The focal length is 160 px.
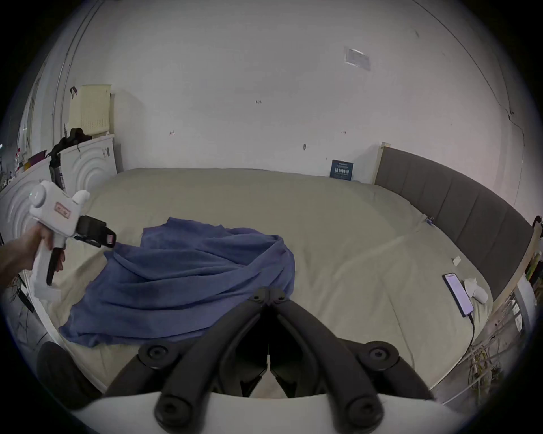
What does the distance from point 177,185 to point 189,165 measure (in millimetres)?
484

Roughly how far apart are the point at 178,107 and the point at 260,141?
67.7cm

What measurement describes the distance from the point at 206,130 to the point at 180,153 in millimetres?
272

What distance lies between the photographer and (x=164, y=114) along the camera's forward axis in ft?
2.85

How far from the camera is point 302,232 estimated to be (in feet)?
1.42

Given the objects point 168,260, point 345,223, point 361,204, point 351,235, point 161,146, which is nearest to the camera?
point 168,260

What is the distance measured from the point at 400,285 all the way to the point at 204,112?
1.33 metres

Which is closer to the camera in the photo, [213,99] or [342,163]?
[213,99]

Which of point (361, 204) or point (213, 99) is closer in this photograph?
point (361, 204)

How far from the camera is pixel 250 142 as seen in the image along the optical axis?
1.02m

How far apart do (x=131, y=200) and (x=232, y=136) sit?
0.76 m

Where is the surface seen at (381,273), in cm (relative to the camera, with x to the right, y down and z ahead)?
(26.2, 13.4, 31.0)

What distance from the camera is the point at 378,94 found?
80.1 cm

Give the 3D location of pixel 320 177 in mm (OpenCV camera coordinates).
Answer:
(339, -276, 1053)

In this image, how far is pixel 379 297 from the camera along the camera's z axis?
254mm

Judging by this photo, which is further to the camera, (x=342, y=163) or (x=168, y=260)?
(x=342, y=163)

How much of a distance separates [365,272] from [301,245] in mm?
170

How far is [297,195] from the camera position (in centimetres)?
68.6

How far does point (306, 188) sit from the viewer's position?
78.0 cm

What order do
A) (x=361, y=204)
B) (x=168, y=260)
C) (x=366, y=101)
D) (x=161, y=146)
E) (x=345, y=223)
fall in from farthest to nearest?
(x=161, y=146)
(x=366, y=101)
(x=361, y=204)
(x=345, y=223)
(x=168, y=260)

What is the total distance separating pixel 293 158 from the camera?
1.08m

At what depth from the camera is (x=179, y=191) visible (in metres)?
0.62

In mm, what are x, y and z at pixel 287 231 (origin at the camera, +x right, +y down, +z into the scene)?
(42, 38, 435)
